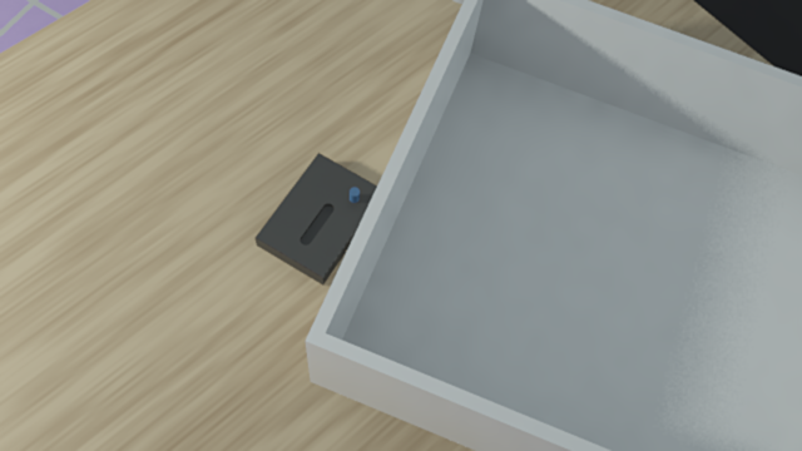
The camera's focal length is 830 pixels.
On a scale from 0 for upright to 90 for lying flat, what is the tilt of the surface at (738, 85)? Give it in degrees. 0 degrees
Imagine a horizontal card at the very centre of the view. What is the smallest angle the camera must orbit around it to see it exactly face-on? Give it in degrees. 25 degrees
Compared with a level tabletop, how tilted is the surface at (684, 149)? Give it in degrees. 0 degrees
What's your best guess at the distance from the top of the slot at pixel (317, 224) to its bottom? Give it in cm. 0.3 cm
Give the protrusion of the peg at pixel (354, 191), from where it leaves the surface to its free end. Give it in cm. 0.8 cm
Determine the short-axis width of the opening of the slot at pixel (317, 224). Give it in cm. 0.6 cm
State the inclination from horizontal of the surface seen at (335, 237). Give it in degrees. 0 degrees
